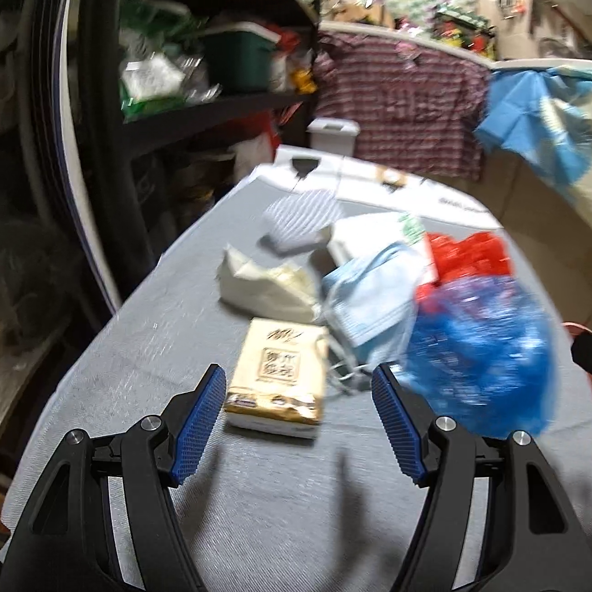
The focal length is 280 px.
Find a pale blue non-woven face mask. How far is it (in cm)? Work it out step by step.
Position in the image: (369, 301)
Edges: (322, 315), (413, 315)
Span in pixels = 413 - 322 = 91 px
True span ≈ 6.4 cm
Depth = focal length × true span / span in pixels = 280 × 6.4 / 91 = 19.7 cm
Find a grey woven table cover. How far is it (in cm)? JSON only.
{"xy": [275, 512], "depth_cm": 11.7}
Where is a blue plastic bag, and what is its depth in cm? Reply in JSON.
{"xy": [480, 346], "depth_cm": 14.8}
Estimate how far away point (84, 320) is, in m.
0.272
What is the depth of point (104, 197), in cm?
19.7
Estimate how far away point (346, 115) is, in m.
1.048
